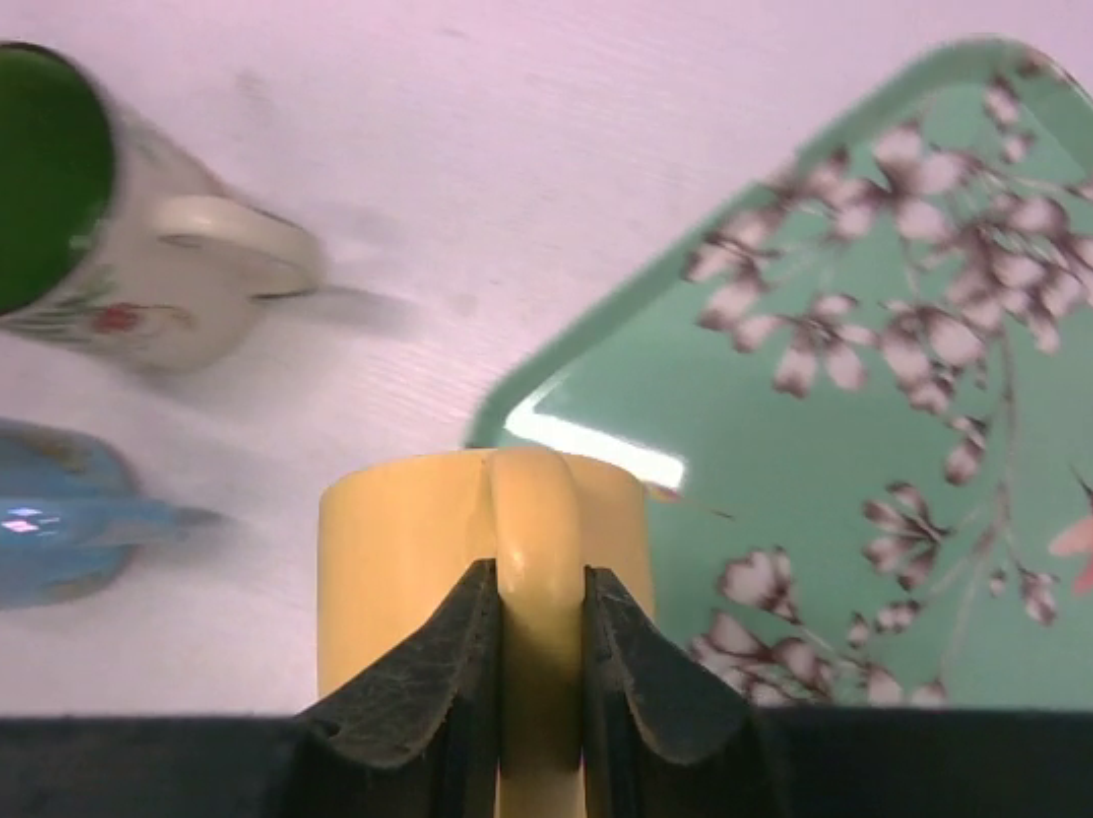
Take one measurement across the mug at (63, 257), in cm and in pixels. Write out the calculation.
Real span ≈ 9.4 cm
Edge pixels: (10, 332), (156, 130)
Span in the image = √((156 − 10)² + (332 − 130)²) = 249 px
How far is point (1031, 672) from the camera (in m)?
0.328
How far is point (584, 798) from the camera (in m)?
0.126
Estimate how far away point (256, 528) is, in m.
0.377
